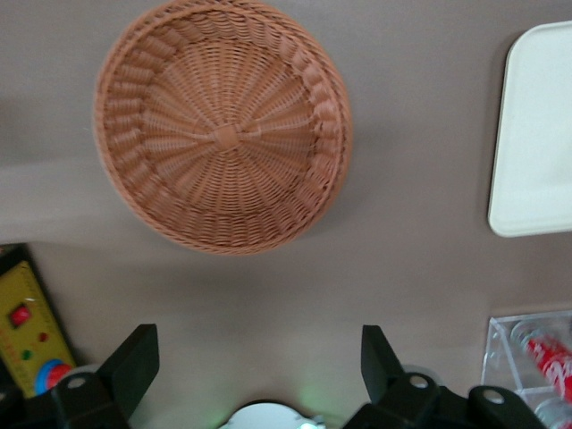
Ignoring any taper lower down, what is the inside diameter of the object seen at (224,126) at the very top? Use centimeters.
27.5
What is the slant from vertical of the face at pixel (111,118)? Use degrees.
32
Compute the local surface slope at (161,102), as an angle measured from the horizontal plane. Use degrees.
7
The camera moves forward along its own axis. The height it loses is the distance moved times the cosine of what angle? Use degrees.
22
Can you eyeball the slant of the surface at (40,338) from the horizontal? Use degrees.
90
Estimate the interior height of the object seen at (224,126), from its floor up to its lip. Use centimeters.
4.7
